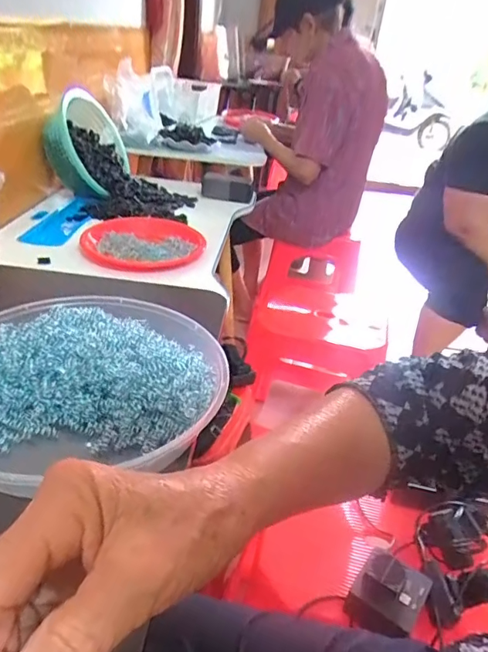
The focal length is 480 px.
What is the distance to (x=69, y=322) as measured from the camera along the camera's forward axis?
1.368 feet

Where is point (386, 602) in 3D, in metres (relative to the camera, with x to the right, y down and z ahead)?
(0.156, 0.302, 0.512)

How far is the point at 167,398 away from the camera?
1.222ft

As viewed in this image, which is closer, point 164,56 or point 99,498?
point 99,498

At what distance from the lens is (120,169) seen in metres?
1.242

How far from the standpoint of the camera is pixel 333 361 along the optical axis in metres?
1.105

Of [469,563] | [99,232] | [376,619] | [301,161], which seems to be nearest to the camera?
[376,619]

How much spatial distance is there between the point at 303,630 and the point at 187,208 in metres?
0.979

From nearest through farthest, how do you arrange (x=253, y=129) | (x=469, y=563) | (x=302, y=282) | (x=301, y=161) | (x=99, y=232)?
(x=469, y=563) < (x=99, y=232) < (x=301, y=161) < (x=253, y=129) < (x=302, y=282)

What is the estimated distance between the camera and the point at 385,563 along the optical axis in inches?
21.23

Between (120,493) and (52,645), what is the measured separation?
0.051 meters

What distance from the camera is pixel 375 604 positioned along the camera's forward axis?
0.512 meters

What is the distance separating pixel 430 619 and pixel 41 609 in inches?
19.59

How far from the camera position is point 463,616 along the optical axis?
52.6 cm

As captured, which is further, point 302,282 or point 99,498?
point 302,282

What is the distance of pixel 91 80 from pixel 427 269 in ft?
4.066

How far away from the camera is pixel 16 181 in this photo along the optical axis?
4.055 ft

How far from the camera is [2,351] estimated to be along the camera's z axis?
0.392 m

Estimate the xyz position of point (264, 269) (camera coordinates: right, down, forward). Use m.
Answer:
(0.087, -0.242, 2.060)

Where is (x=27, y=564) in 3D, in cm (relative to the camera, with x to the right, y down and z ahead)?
(-7.3, 8.0, 15.5)

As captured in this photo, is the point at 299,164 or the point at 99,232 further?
the point at 299,164

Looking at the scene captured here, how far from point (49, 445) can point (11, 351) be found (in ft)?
0.304

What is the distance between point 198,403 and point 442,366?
0.179 meters
